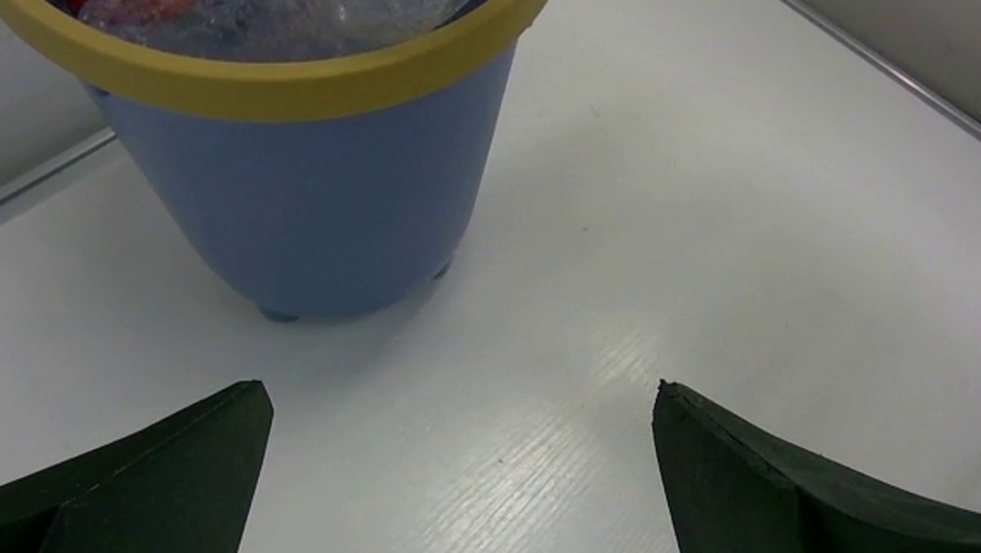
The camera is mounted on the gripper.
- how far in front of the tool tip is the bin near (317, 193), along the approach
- 6.3in
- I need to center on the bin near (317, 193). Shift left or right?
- left
